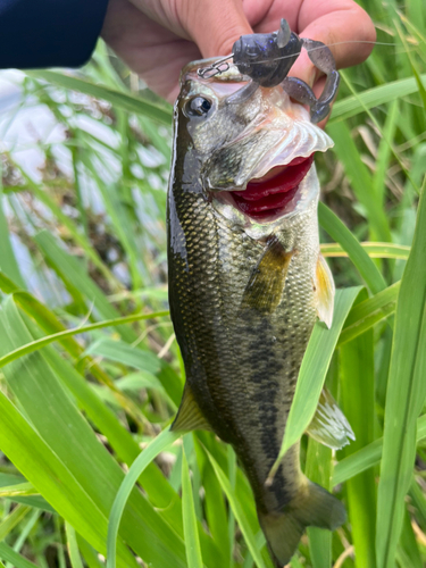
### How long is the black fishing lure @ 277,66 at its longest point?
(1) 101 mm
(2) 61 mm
2

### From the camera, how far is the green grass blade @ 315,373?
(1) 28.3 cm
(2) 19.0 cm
1

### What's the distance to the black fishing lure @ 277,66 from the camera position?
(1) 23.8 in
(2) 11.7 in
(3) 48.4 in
2

